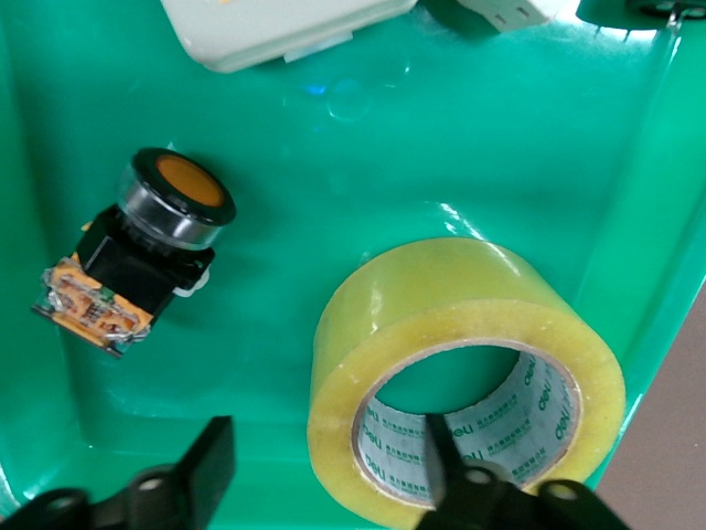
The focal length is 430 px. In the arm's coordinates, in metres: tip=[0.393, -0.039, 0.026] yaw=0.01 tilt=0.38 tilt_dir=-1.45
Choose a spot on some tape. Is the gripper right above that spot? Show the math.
Tape: pixel (470, 382)
Going straight down, the gripper lands at: (329, 431)
Offset right in the image ≈ 0.065 m
Offset up in the image ≈ -0.010 m (measured in the arm's xy plane; from this camera angle, the point appears above the landing spot)
Image right, in the arm's axes = (cos(yaw), sin(yaw)) = (cos(0.01), sin(0.01)) = (1.000, 0.010)
Image up, in the arm's axes = (-sin(yaw), cos(yaw)) = (-0.010, 1.000)
Move = offset right × image right + offset up × image up = 0.065 × (1.000, 0.010) + (-0.010) × (-0.010, 1.000) = (0.065, -0.009) m
New position = tip + move = (0.393, -0.039) + (0.065, -0.009) = (0.458, -0.048) m
Length of the move = √(0.065² + (-0.009)²) = 0.066 m
Lined up (within 0.02 m)? 0.066 ≥ 0.02, so no
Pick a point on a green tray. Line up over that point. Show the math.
Green tray: pixel (364, 154)
Going straight down, the gripper lands at: (329, 431)
Offset right in the image ≈ 0.017 m
Offset up in the image ≈ 0.098 m
Image right, in the arm's axes = (cos(yaw), sin(yaw)) = (cos(0.01), sin(0.01)) = (1.000, 0.010)
Image up, in the arm's axes = (-sin(yaw), cos(yaw)) = (-0.010, 1.000)
Move = offset right × image right + offset up × image up = 0.017 × (1.000, 0.010) + 0.098 × (-0.010, 1.000) = (0.016, 0.098) m
New position = tip + move = (0.393, -0.039) + (0.016, 0.098) = (0.409, 0.059) m
Length of the move = √(0.016² + 0.098²) = 0.099 m
Lined up before moving (within 0.02 m)? 0.099 ≥ 0.02, so no
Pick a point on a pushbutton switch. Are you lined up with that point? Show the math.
Pushbutton switch: pixel (138, 253)
Going straight down, the gripper lands at: (329, 431)
Offset right in the image ≈ -0.056 m
Offset up in the image ≈ 0.076 m
Image right, in the arm's axes = (cos(yaw), sin(yaw)) = (cos(0.01), sin(0.01)) = (1.000, 0.010)
Image up, in the arm's axes = (-sin(yaw), cos(yaw)) = (-0.010, 1.000)
Move = offset right × image right + offset up × image up = -0.056 × (1.000, 0.010) + 0.076 × (-0.010, 1.000) = (-0.057, 0.075) m
New position = tip + move = (0.393, -0.039) + (-0.057, 0.075) = (0.336, 0.036) m
Length of the move = √((-0.057)² + 0.075²) = 0.094 m
Lined up (within 0.02 m)? 0.094 ≥ 0.02, so no
